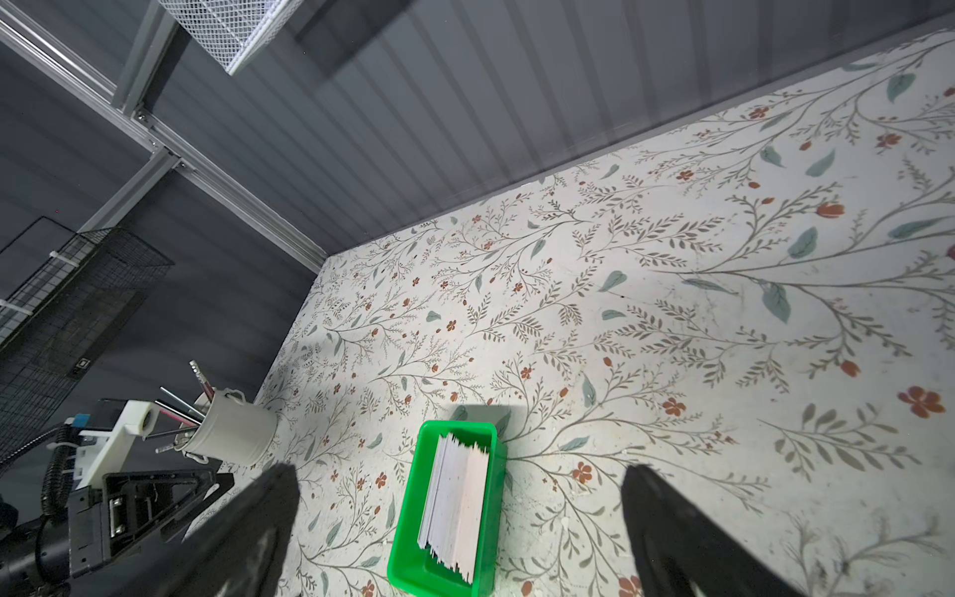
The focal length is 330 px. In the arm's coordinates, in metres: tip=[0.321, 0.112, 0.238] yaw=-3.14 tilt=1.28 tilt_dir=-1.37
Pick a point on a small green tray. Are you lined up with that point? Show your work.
Small green tray: pixel (416, 573)
Going straight down, the gripper lands at: (638, 565)
Gap right in the picture ~ -0.187 m
Gap up in the picture ~ 0.005 m (measured in the arm's xy plane; from this camera angle, the point appears below the landing spot)
Picture right, in the arm's axes = (cos(yaw), sin(yaw)) = (cos(-3.14), sin(-3.14)) = (-1.000, -0.002)
Picture up, in the arm's axes = (-sin(yaw), cos(yaw)) = (0.002, -1.000)
Move = gap right * picture right + gap up * picture up = -0.187 * (-1.000, -0.002) + 0.005 * (0.002, -1.000) = (0.187, -0.005) m
New position = tip + move = (0.321, 0.112) + (0.187, -0.005) = (0.508, 0.107) m
Distance to move = sqrt(0.187**2 + (-0.005)**2) = 0.187 m
Lined up (within 0.02 m)? 0.187 >= 0.02, so no
